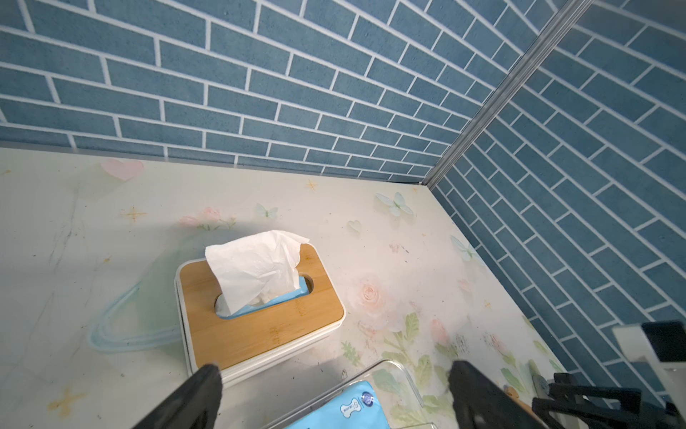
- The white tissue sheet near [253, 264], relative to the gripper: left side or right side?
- The white tissue sheet near [253, 264]? left.
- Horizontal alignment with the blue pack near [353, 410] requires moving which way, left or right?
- The blue pack near [353, 410]? right.
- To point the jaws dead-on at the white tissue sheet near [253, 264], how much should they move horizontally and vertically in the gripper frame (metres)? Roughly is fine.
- It's 0.08 metres left and 0.04 metres down in the gripper's frame.
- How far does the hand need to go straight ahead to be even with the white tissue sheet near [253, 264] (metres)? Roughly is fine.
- 0.12 metres forward.
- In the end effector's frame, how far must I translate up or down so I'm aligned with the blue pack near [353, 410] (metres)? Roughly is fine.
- The up/down offset of the blue pack near [353, 410] from the tool axis, in gripper coordinates, is 0.18 metres down.
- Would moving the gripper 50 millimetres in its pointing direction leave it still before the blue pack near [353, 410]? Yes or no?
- Yes.
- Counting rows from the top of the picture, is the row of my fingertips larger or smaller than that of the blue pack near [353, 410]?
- The row number is smaller for the fingertips.
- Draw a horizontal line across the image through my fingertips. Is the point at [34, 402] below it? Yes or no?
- Yes.
